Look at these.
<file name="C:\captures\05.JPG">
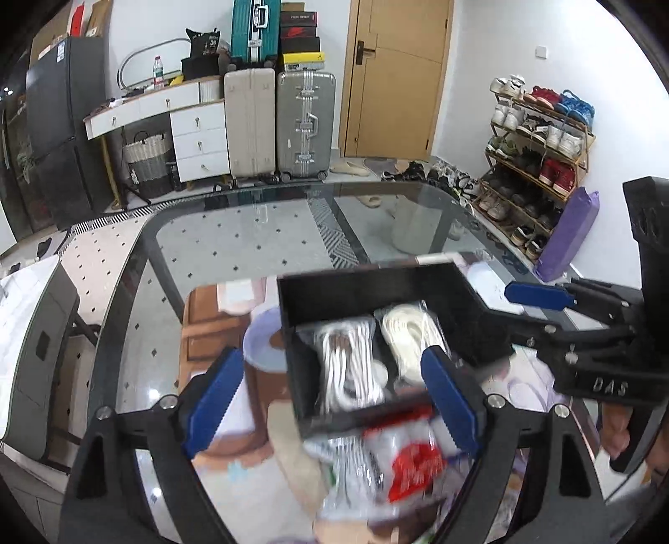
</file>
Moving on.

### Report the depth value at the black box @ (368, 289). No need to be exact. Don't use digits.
Nine inches

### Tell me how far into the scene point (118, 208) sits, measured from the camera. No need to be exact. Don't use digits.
Fifty-two inches

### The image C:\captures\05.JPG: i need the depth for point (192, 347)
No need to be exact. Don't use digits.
Nine inches

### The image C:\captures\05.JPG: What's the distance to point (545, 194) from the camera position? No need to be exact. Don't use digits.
Forty-four inches

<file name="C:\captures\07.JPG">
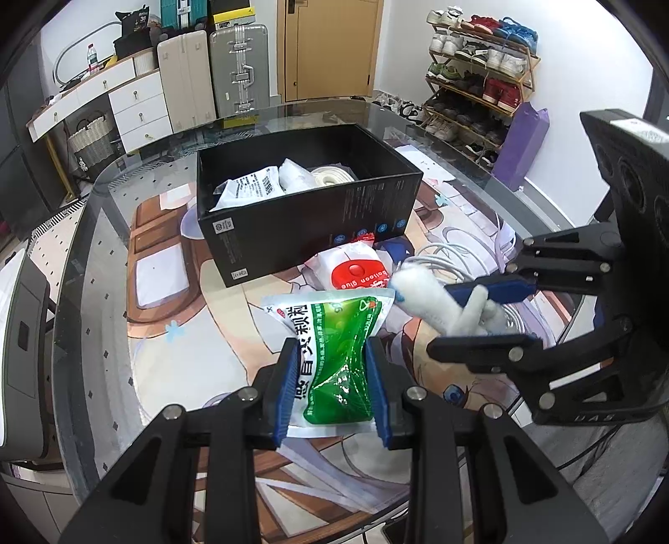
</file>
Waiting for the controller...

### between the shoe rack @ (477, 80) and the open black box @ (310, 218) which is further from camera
The shoe rack

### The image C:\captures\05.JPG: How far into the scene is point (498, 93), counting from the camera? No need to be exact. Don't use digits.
Forty inches

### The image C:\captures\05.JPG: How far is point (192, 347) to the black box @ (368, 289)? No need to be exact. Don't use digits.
Seven inches

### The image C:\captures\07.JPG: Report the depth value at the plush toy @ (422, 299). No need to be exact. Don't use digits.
Five inches

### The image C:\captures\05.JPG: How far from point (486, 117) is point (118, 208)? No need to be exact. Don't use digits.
One hundred thirteen inches

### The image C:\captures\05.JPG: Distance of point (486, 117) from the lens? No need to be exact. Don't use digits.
Fifty-eight inches

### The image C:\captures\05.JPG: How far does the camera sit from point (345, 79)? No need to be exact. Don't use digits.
Sixty-one inches

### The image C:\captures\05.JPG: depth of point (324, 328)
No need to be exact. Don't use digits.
Nine inches

